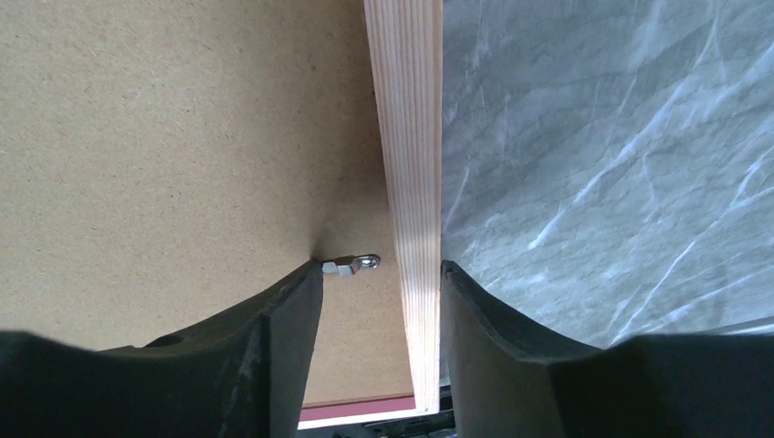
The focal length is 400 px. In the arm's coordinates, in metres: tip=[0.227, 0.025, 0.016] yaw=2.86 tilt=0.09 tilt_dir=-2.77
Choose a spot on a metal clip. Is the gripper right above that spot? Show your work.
Metal clip: pixel (345, 265)
Going straight down, the gripper lands at: (378, 259)
Gap right in the image ≈ -0.012 m
Gap up in the image ≈ -0.001 m
Image right, in the arm's axes = (cos(yaw), sin(yaw)) = (cos(2.86), sin(2.86)) = (-0.961, 0.278)
Image up, in the arm's axes = (-sin(yaw), cos(yaw)) = (-0.278, -0.961)
Move = gap right · image right + gap up · image up = -0.012 · (-0.961, 0.278) + (-0.001) · (-0.278, -0.961) = (0.012, -0.002) m
Goal = tip + move = (0.227, 0.025) + (0.012, -0.002) = (0.239, 0.023) m
Distance to move = √(0.012² + (-0.002)²) = 0.012 m
Lined up (within 0.02 m)? 0.012 < 0.02, so yes
